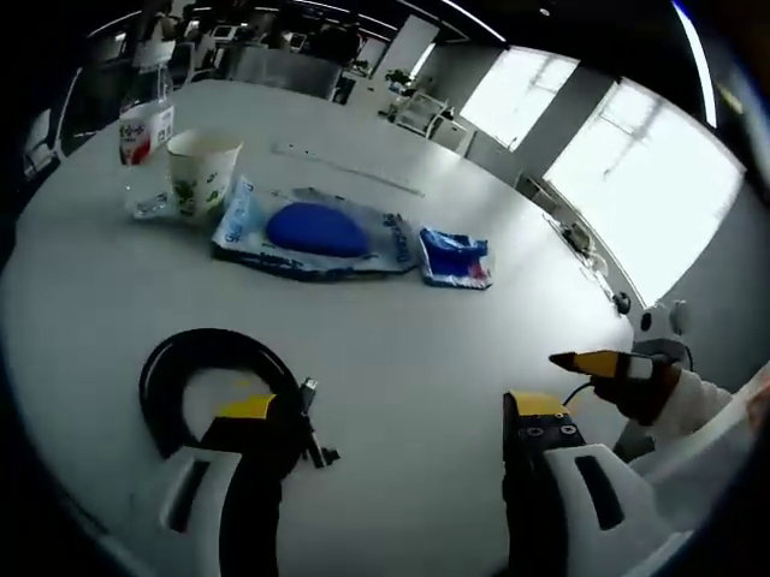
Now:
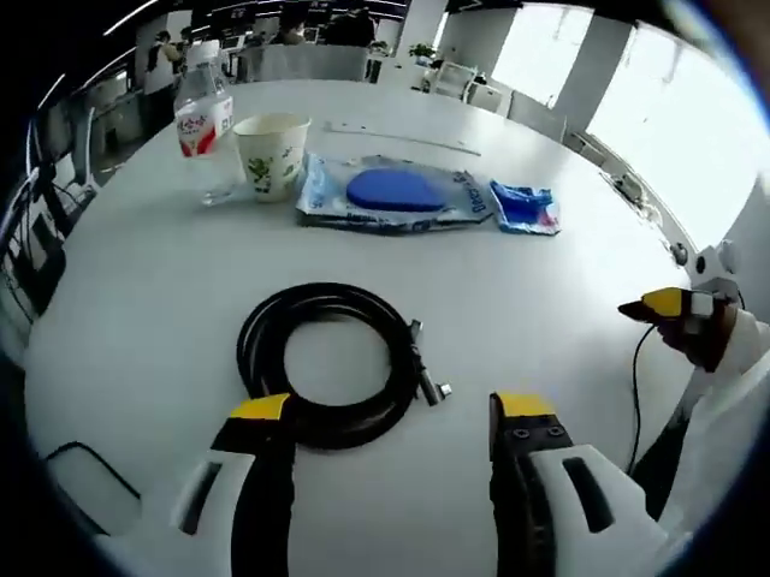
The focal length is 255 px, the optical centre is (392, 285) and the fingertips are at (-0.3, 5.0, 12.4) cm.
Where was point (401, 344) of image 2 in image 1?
[289, 406]
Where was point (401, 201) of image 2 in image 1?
[321, 243]
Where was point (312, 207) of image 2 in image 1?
[227, 240]
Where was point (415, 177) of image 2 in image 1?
[344, 216]
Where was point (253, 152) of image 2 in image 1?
[179, 172]
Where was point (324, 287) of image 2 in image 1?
[217, 335]
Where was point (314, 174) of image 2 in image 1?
[239, 203]
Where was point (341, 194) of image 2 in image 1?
[260, 228]
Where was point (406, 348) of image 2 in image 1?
[295, 409]
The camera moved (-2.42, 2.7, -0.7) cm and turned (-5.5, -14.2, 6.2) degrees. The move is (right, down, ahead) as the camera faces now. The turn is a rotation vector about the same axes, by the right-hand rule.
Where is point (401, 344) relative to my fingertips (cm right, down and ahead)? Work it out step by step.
In image 1: (289, 406)
Lens distortion: too large to triangulate
Depth by eye ≈ 15.7 cm
Right of the camera = (x - centre x) · depth / focal length = (401 - 392) · 15.7 / 255 = 0.6 cm
Down from the camera = (y - centre y) · depth / focal length = (344 - 285) · 15.7 / 255 = 3.6 cm
Offset = (right, down, depth) - fingertips = (0.6, 3.6, 15.7) - (-0.3, 5.0, 12.4) = (0.9, -1.4, 3.3) cm
Between the fingers? no
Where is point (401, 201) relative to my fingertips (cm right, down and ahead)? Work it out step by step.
In image 1: (321, 243)
Lens distortion: too large to triangulate
Depth by eye ≈ 24.7 cm
Right of the camera ≈ 0.9 cm
Down from the camera ≈ -8.5 cm
Offset = (right, down, depth) - fingertips = (0.9, -8.5, 24.7) - (-0.3, 5.0, 12.4) = (1.2, -13.5, 12.3) cm
Between the fingers? no
